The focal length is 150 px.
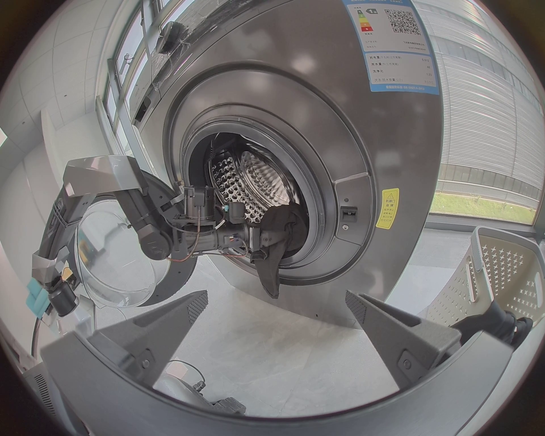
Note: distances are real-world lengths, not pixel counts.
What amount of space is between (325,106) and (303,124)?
0.100 feet

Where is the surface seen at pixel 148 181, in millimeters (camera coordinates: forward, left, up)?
(290, 305, 89)

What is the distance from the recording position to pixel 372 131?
110 mm

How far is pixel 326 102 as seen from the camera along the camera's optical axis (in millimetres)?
114

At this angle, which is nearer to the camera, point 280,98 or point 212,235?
point 280,98

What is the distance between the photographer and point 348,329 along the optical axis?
1.307ft

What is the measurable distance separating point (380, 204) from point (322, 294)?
0.874ft

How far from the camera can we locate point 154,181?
0.993ft

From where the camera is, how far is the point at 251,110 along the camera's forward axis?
0.512ft

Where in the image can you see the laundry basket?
(505,273)

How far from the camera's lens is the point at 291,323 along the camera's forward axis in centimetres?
47.7

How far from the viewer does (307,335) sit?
1.391 feet

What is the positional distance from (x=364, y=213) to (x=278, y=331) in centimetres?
52.9

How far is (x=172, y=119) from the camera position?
216 mm

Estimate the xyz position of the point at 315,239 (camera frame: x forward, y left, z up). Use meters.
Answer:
(0.233, -0.069, -0.036)

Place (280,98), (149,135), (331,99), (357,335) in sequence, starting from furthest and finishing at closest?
(357,335) → (149,135) → (280,98) → (331,99)

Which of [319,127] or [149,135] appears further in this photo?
[149,135]

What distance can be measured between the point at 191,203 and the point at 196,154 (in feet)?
0.430
